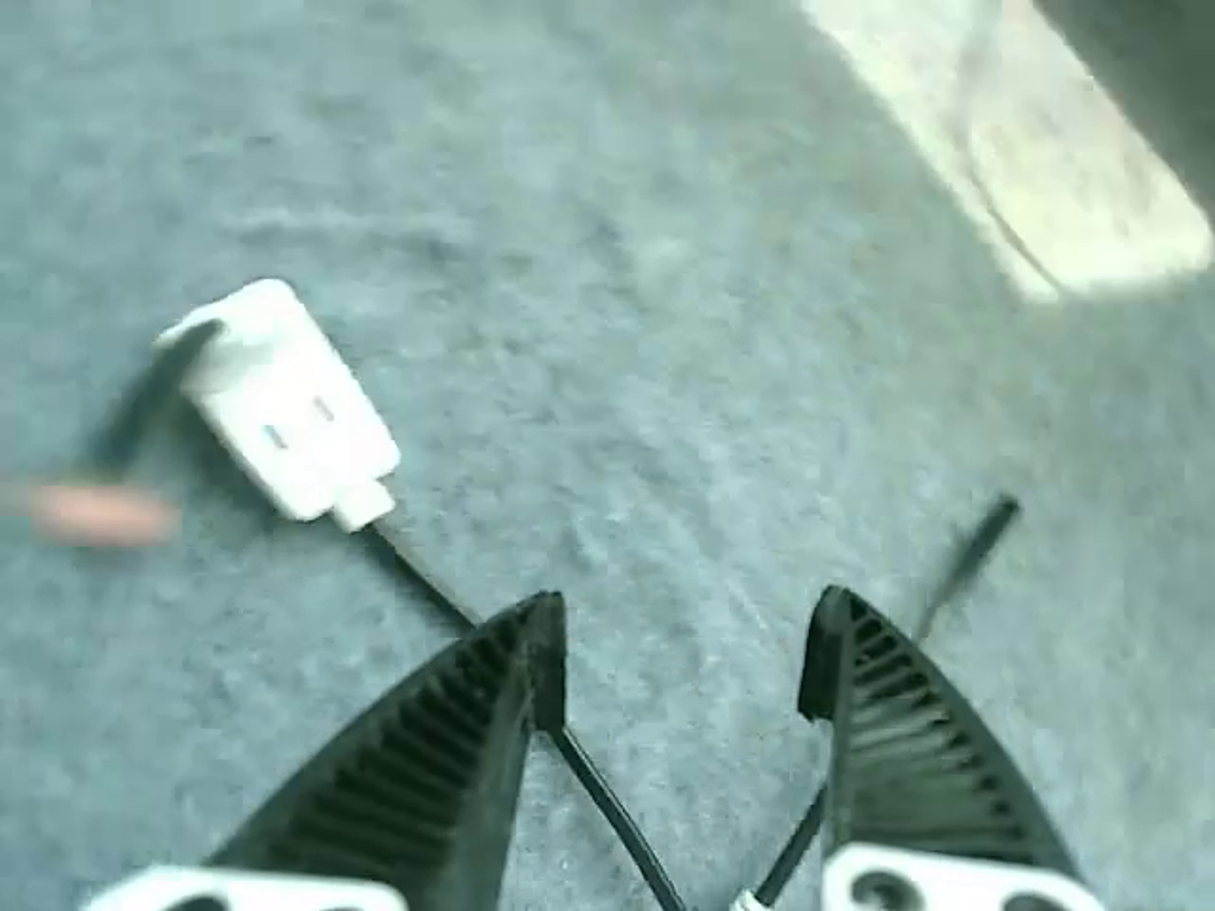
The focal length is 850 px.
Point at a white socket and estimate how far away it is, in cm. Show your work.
Pixel: (285, 403)
Endpoints: (210, 303), (369, 523)
Size in pixels = sqrt((369 - 210)**2 + (523 - 303)**2) = 271 px
Actual size ~ 5.9 cm
Distance = focal length * actual size / size in pixels = 850 * 5.9 / 271 = 18.5 cm
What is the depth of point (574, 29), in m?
0.228
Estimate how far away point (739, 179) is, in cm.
23.4
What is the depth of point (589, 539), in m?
0.216
